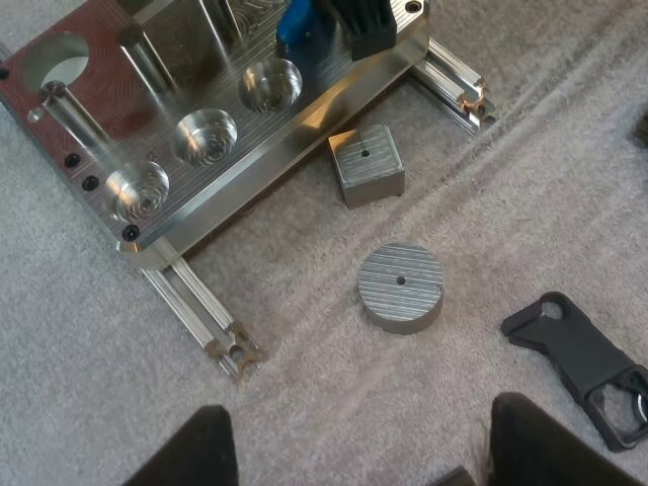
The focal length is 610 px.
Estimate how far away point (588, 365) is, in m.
0.339
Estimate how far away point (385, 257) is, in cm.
36.4
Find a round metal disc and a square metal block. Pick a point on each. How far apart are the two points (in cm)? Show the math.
Round metal disc: at (401, 275), depth ≈ 35.8 cm
Square metal block: at (370, 169), depth ≈ 38.6 cm
Difference in the image plane ≈ 6.8 cm
Depth difference = 38.6 − 35.8 = 2.8 cm
Straight-line distance = √(difference in the image plane² + depth difference²) = √(6.8² + 2.8²) = 7.4 cm
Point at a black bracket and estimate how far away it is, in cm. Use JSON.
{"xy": [588, 361], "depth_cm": 33.9}
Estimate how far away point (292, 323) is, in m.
0.385
